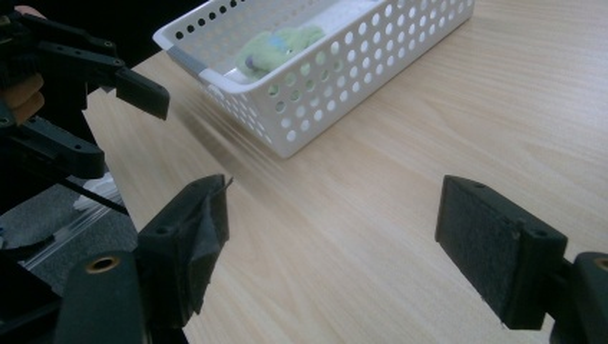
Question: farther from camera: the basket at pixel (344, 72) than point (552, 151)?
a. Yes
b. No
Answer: a

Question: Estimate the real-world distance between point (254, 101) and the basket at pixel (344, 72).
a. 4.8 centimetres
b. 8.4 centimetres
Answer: b

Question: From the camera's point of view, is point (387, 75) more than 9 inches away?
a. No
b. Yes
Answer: b

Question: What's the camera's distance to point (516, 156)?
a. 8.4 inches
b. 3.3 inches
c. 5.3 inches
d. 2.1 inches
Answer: a

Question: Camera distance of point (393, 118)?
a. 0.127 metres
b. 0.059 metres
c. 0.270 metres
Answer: c

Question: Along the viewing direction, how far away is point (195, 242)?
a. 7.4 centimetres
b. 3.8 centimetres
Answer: a

